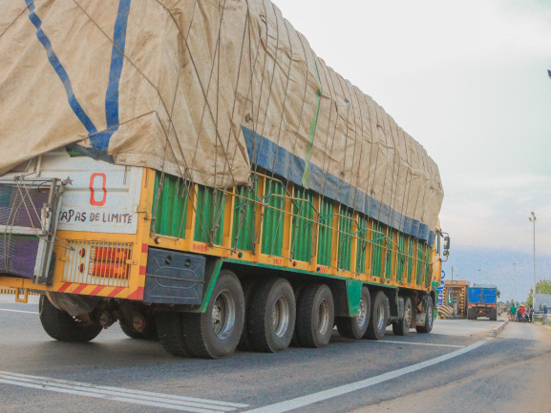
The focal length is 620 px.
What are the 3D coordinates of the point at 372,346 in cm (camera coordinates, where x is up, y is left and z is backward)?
(-267, -185, -1184)

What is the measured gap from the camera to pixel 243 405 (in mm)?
5007

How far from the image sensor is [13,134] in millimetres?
7246

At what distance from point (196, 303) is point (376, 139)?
7.26 metres

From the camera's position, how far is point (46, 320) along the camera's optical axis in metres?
8.88

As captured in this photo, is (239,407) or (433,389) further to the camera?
(433,389)

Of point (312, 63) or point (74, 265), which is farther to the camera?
point (312, 63)

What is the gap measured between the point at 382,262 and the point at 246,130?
7.05 meters

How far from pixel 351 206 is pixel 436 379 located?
5292 millimetres

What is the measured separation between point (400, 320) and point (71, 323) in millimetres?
9472

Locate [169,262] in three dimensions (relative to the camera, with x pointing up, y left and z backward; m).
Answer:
(-0.61, 1.14, -6.71)

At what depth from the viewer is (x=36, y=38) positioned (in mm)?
7231

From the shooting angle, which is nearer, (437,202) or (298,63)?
(298,63)

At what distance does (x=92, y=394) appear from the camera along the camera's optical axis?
202 inches

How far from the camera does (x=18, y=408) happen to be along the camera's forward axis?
4.46 metres

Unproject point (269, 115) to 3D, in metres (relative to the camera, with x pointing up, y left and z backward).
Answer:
(1.32, 0.08, -9.03)

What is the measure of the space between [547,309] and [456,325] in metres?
37.8

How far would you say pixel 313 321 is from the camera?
34.8 ft

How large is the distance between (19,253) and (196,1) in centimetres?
341

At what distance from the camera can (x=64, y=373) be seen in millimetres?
6141

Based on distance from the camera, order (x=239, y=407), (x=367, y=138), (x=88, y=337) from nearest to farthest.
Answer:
(x=239, y=407), (x=88, y=337), (x=367, y=138)

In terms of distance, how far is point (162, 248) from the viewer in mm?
6728

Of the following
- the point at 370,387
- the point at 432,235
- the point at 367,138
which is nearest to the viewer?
the point at 370,387
